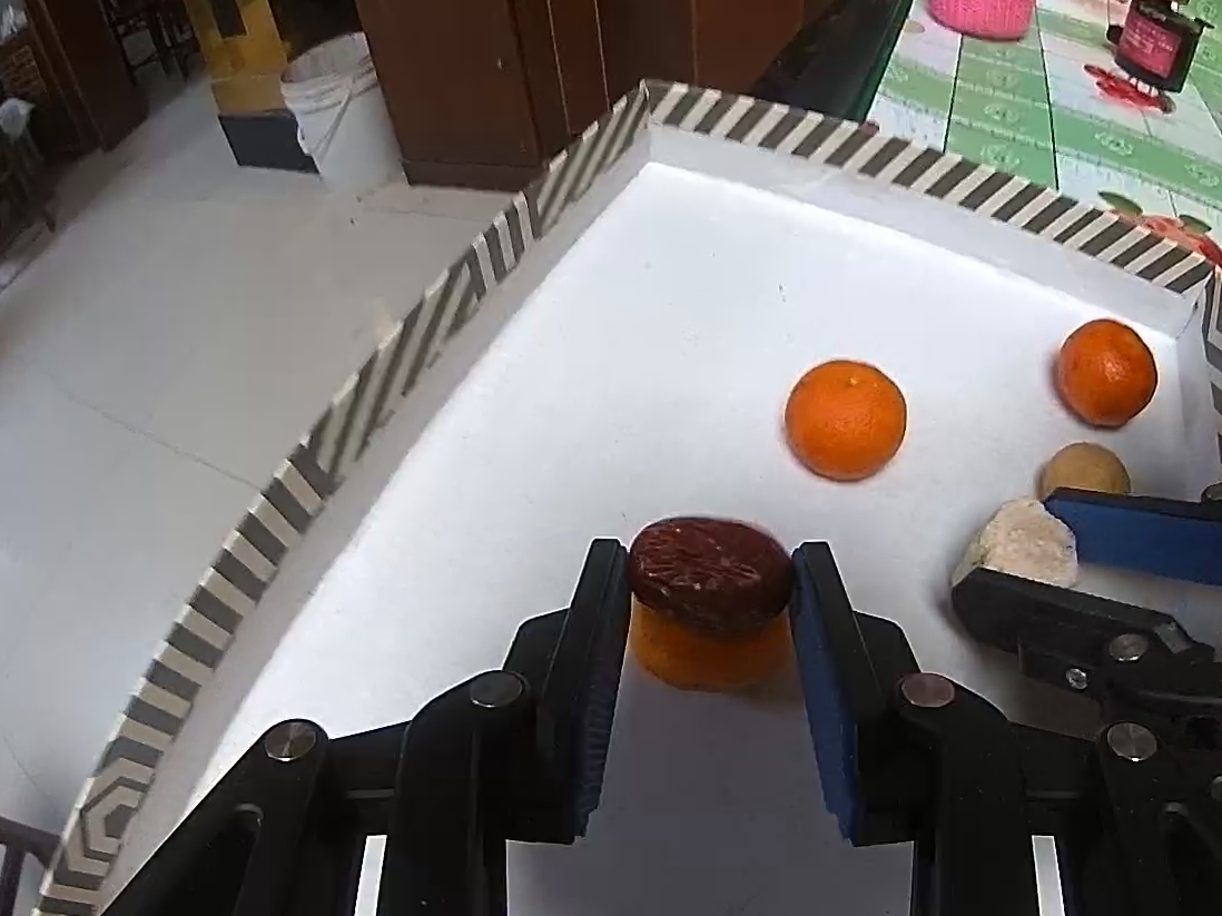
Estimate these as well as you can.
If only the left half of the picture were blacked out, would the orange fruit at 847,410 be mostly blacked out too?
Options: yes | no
no
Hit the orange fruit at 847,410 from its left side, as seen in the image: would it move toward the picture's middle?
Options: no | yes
no
